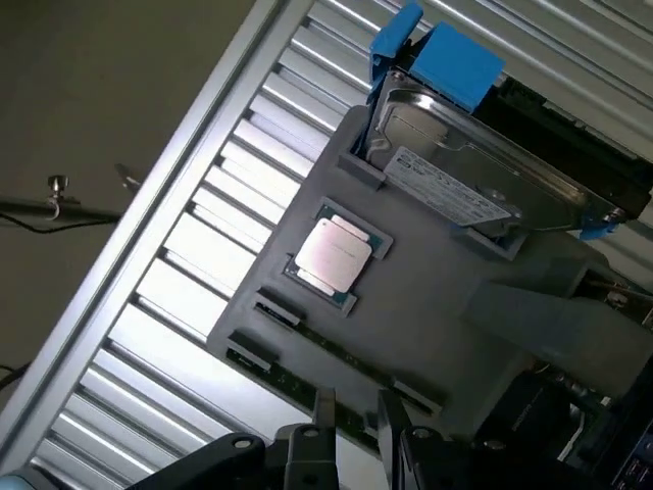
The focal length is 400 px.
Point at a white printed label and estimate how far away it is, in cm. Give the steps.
Pixel: (418, 178)
Endpoints: (391, 160), (487, 221)
Apparent size = √((487 - 391)² + (221 - 160)²) = 114 px
Real size ≈ 6.1 cm
Depth = focal length · real size / apparent size = 400 · 6.1 / 114 = 21.4 cm
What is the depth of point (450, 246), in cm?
28.3
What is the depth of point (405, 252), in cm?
28.3
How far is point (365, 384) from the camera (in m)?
0.28
